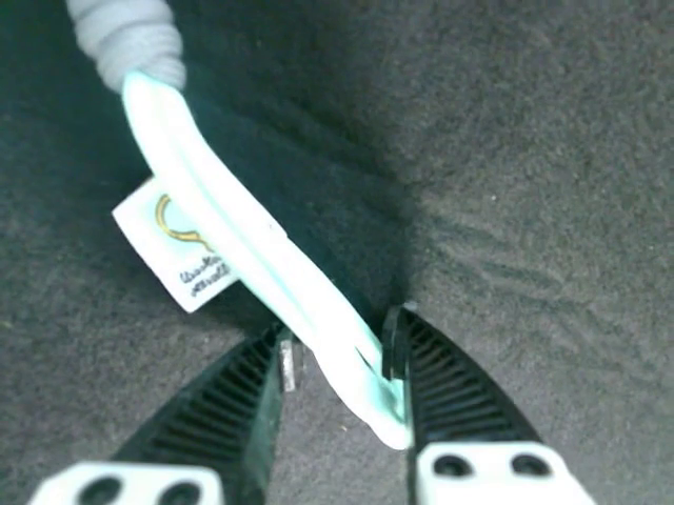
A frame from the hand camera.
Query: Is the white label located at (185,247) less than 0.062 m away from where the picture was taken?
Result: no
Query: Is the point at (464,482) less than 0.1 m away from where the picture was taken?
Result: yes
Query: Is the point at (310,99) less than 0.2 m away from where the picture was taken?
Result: yes
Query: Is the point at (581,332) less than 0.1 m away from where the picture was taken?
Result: no
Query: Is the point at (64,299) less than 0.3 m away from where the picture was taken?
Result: yes
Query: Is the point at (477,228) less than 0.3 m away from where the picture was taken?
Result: yes
